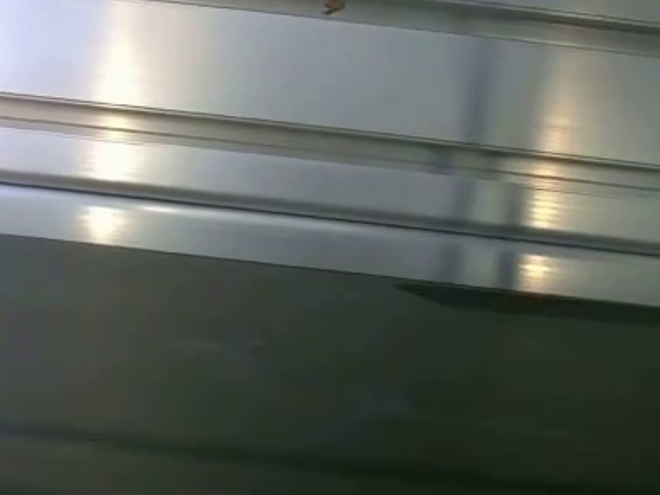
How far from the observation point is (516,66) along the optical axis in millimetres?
199

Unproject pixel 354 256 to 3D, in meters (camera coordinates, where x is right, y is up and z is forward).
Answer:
(0.007, -0.003, 0.203)

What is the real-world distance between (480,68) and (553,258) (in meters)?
0.061

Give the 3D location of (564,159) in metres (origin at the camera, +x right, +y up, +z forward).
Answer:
(0.070, 0.026, 0.206)

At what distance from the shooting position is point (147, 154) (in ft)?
0.651

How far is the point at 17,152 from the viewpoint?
19.5cm

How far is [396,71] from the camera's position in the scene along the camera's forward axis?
197mm

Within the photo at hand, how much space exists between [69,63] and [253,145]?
58 millimetres

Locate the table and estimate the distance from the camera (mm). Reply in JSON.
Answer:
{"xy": [278, 68], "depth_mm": 194}

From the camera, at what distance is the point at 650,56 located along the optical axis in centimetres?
20.1

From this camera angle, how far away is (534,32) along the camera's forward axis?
198 mm

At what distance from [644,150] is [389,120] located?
7.6 cm

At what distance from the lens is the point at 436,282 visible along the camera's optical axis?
0.663 feet

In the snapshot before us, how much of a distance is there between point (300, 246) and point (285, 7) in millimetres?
70

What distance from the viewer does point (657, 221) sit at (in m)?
0.212
